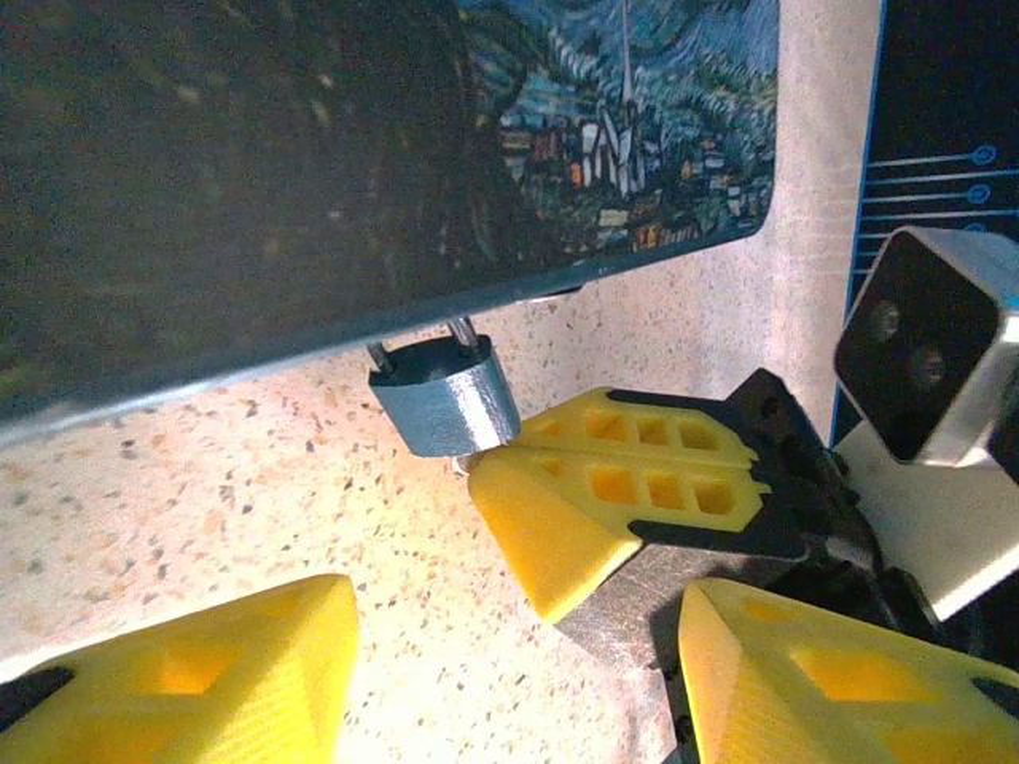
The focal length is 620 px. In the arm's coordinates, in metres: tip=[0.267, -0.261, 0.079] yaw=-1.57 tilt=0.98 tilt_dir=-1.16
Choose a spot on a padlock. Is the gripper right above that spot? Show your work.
Padlock: at (440, 389)
Going straight down, the gripper lands at: (265, 513)
Gap right in the picture ≈ 0.003 m
Gap up in the picture ≈ 0.031 m
Picture right, in the arm's axes = (cos(yaw), sin(yaw)) = (cos(-1.57), sin(-1.57)) = (0.001, -1.000)
Picture up, in the arm's axes = (-sin(yaw), cos(yaw)) = (1.000, 0.001)
Move = gap right * picture right + gap up * picture up = 0.003 * (0.001, -1.000) + 0.031 * (1.000, 0.001) = (0.031, -0.003) m
Goal = tip + move = (0.267, -0.261) + (0.031, -0.003) = (0.298, -0.264) m
Length of the move = sqrt(0.031^2 + (-0.003)^2) = 0.031 m
Lined up (within 0.02 m)? 0.031 >= 0.02, so no
